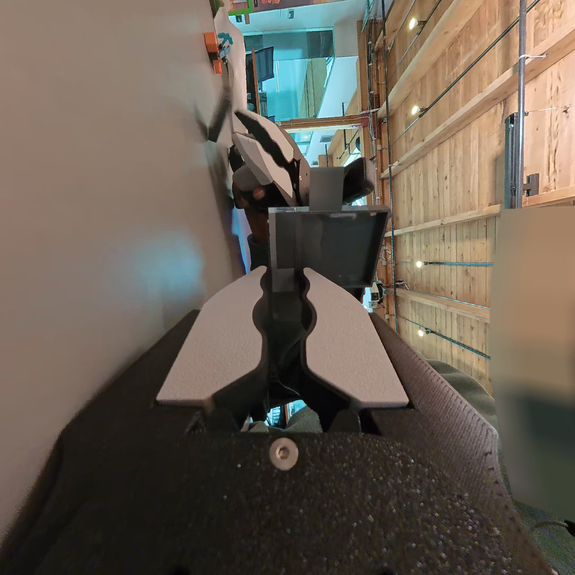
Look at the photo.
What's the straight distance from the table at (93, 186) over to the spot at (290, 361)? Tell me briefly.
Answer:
Roughly 0.346 m.
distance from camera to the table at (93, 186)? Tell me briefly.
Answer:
0.076 m or so.
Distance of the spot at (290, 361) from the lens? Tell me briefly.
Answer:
Somewhere near 0.382 m.
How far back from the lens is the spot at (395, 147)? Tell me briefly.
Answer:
Somewhere near 4.951 m.
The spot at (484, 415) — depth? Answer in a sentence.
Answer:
It's 0.286 m away.
